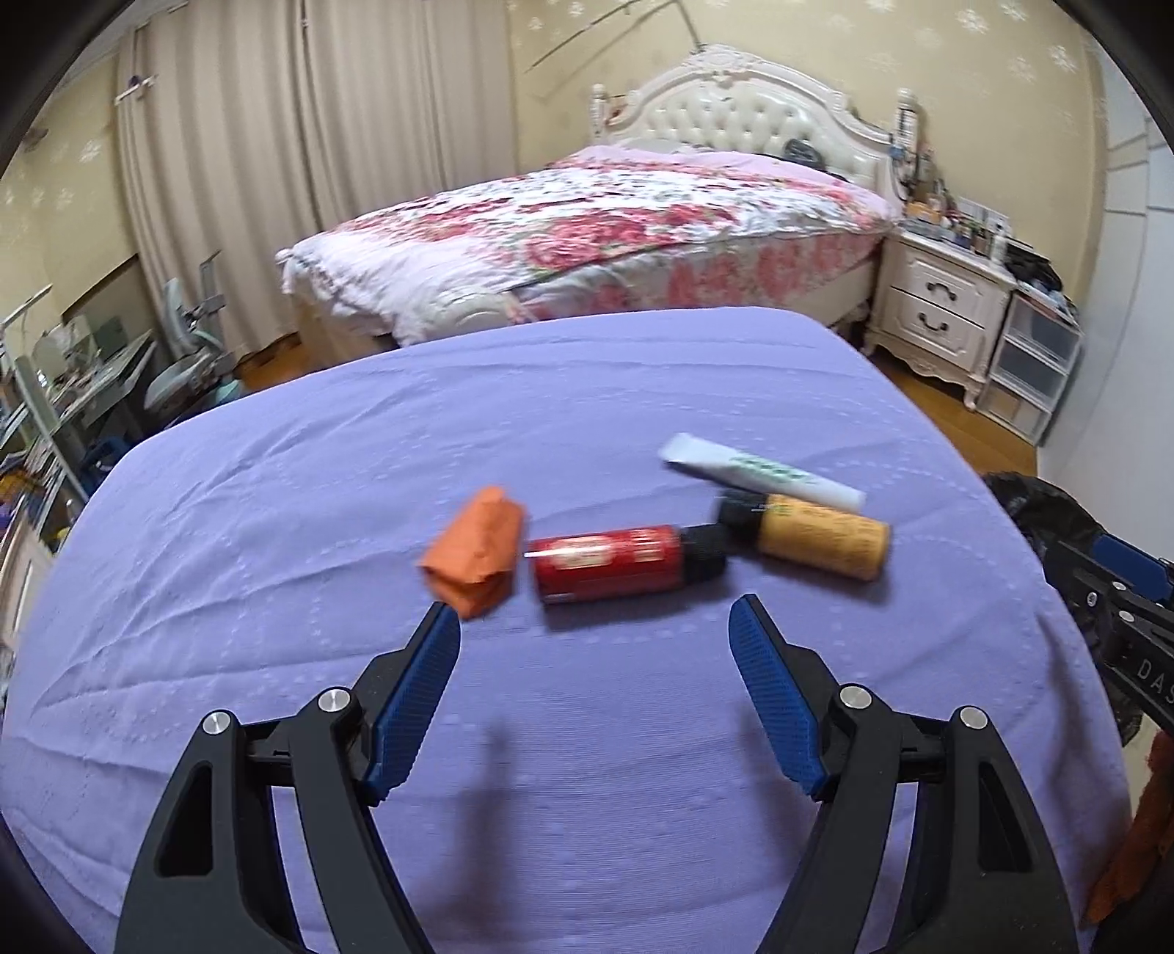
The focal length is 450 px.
- If a strip of tape covers one side edge of the picture far enough to hide the black cap located at (703, 544) but not the white nightstand located at (939, 310), which edge is it on: right or left?
a) right
b) left
- b
- After trading the spots of the red bottle located at (637, 561) and the white nightstand located at (939, 310), which way would the red bottle located at (637, 561) have moved in the picture, left or right?
a) left
b) right
- b
- Moving at the same steady speed straight from the camera, which could the gripper reach last, the red bottle located at (637, 561) or the white nightstand located at (939, 310)?
a) the white nightstand
b) the red bottle
- a
- Would the black cap located at (703, 544) need a longer hook than the white nightstand located at (939, 310) to pull it in to the camera?
a) yes
b) no
- b
